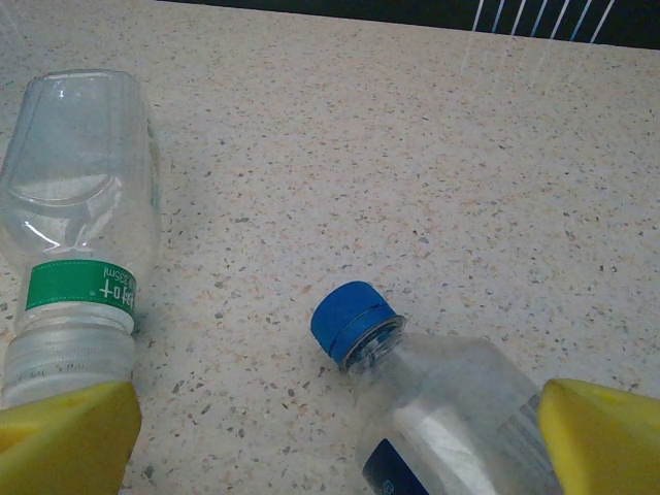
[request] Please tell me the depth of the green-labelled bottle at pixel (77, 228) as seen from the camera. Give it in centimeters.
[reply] 16.0 centimeters
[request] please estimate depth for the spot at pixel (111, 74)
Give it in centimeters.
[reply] 20.8 centimeters
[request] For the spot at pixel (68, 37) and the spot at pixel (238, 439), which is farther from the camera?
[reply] The spot at pixel (68, 37)
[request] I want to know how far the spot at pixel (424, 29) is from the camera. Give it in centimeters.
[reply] 38.9 centimeters
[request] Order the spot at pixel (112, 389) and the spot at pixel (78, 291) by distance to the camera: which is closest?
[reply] The spot at pixel (112, 389)
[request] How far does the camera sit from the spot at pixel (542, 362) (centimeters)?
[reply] 17.8 centimeters
